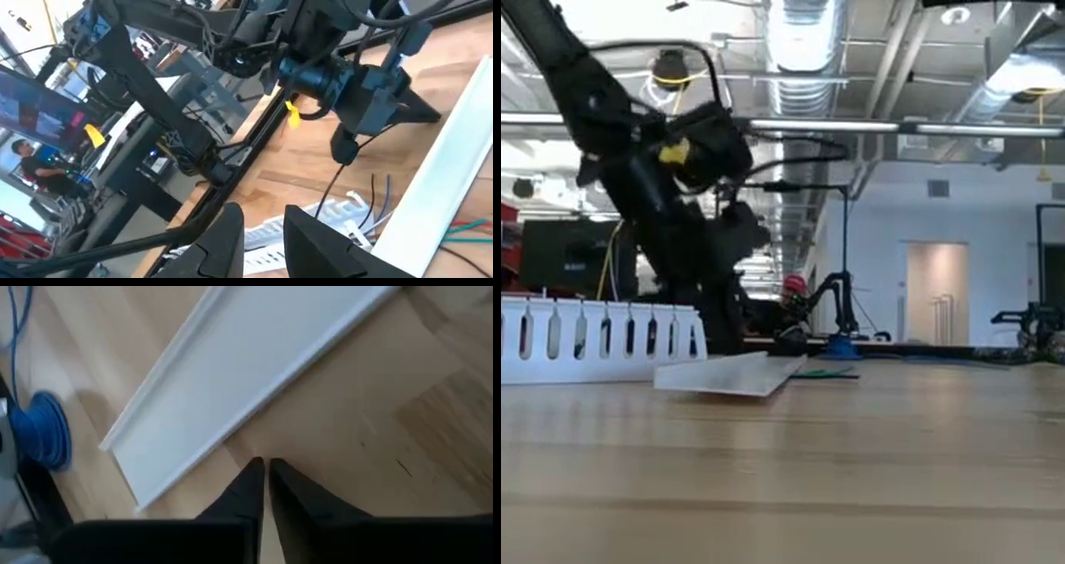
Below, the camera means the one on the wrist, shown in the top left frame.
* **L/R offset from the fingertips to the flat strip at pixel (450, 172):** 21.7 centimeters to the right
* **the slotted strip at pixel (265, 258) depth estimate:** 40.2 centimeters
* **the flat strip at pixel (450, 172) forward distance from tips along the gripper's pointing direction:** 20.1 centimeters
